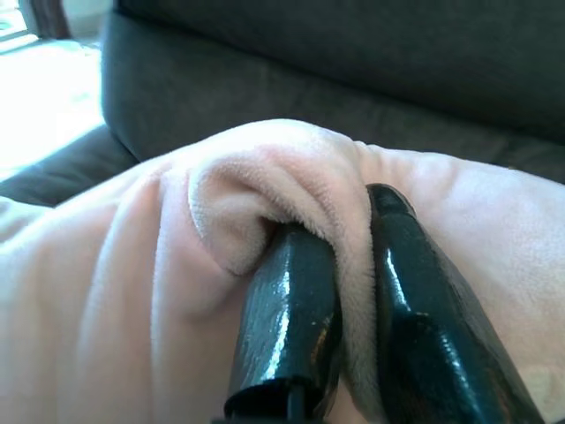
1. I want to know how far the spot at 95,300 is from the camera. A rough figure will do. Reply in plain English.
Somewhere near 83 millimeters.
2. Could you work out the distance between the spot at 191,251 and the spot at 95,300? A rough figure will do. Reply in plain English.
I'd say 28 millimeters.
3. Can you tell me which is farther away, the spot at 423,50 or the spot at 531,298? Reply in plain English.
The spot at 423,50, I'd say.
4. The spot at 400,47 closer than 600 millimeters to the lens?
yes
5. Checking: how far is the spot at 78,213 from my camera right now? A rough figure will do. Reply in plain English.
98 millimeters or so.
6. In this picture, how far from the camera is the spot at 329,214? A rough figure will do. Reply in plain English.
About 66 millimeters.
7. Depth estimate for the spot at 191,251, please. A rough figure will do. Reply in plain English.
I'd say 76 millimeters.
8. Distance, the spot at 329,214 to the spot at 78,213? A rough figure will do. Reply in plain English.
roughly 72 millimeters
